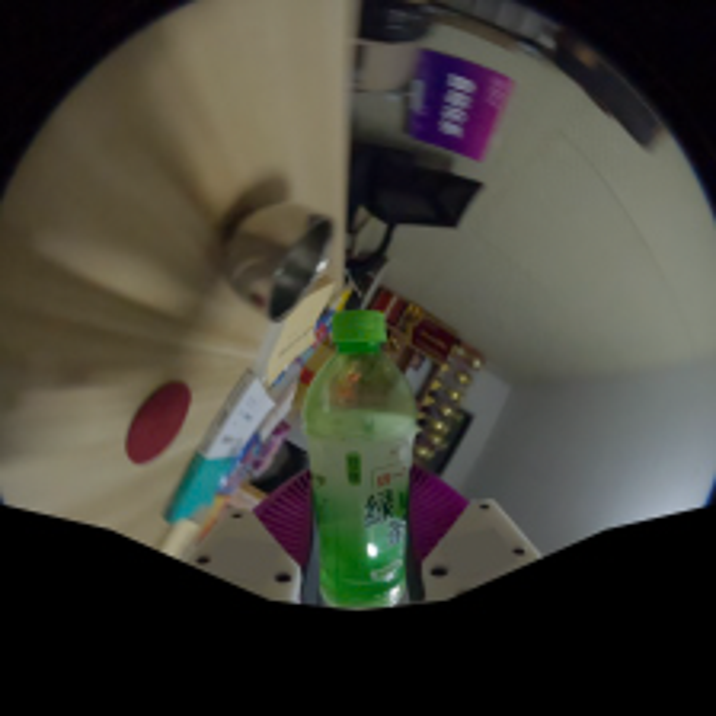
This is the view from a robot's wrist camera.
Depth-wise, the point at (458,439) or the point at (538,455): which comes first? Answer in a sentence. Checking the point at (458,439) against the point at (538,455), the one with less depth is the point at (538,455).
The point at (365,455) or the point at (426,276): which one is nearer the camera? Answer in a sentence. Of the point at (365,455) and the point at (426,276), the one in front from the camera's view is the point at (365,455).
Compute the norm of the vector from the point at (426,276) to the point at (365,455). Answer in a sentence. Taking depth into account, the point at (426,276) and the point at (365,455) are 253 cm apart.
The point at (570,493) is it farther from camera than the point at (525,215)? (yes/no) yes
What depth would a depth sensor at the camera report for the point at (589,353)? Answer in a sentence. The point at (589,353) sits 177 cm from the camera.
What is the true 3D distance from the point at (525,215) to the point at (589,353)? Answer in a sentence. The point at (525,215) and the point at (589,353) sit about 140 cm from each other.
